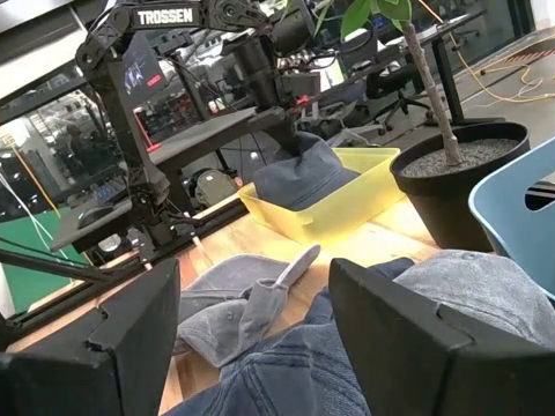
1. Looking at the image, how far left or right of the fingertips is the blue bin at (540, 237)? No need to be exact. Reply in plain English.
21cm right.
2. how far ahead along the gripper direction is the blue bin at (540, 237)
No need to be exact. Reply in plain English.
That'd be 14cm.
